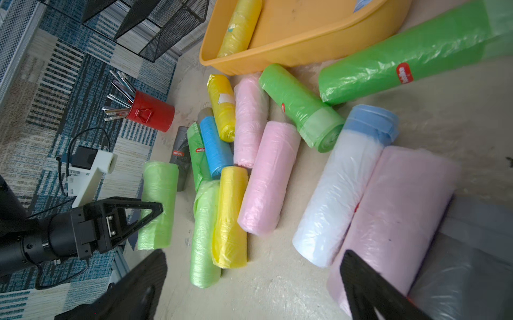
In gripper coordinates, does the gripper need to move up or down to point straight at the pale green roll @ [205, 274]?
Shift down.
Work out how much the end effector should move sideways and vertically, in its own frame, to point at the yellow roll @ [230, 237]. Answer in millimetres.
Shift 33 millimetres left and 116 millimetres down.
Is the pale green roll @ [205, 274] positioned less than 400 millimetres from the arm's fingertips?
Yes.
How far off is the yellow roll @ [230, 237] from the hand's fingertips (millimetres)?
About 168 millimetres from the yellow roll @ [230, 237].
